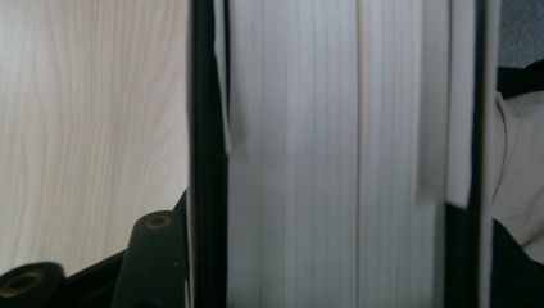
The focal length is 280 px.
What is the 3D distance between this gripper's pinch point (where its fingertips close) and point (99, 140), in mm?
221

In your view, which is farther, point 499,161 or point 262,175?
point 499,161

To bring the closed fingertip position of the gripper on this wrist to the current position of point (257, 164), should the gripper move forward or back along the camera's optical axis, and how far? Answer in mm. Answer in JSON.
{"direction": "back", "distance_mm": 55}

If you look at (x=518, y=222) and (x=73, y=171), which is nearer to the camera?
(x=73, y=171)

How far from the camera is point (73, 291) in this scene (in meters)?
0.06

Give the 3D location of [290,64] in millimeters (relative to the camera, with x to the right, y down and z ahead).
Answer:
(4, -18, 56)

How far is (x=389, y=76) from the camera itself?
5.7 cm

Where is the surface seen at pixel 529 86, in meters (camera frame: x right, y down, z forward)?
(0.379, -0.100, 0.409)

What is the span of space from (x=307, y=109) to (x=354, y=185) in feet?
0.06

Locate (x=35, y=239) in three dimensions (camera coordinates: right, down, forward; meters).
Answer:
(-0.216, 0.077, 0.252)

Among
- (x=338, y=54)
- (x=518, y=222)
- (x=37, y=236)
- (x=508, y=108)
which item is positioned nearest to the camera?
(x=338, y=54)

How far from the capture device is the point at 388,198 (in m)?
0.06

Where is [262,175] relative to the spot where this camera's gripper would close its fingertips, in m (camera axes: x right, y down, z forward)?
(-0.012, -0.003, -0.055)

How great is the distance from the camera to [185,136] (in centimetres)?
25.5

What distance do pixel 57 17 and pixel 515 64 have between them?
130.3 cm

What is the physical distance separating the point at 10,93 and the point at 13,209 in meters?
0.11

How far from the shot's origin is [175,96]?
25.6 centimetres

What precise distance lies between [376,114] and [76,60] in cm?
29.5

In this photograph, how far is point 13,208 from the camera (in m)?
0.25

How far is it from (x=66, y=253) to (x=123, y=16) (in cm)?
22.5

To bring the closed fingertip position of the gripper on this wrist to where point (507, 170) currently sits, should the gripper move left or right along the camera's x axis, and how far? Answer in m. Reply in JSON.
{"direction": "right", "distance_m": 0.260}

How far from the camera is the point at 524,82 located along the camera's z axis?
1.350ft

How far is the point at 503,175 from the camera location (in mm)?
317

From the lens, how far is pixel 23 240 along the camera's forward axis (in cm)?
25.2

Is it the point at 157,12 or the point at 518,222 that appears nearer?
the point at 157,12

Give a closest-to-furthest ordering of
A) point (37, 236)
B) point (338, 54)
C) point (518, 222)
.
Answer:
point (338, 54)
point (37, 236)
point (518, 222)

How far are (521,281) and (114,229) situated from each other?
0.28 m
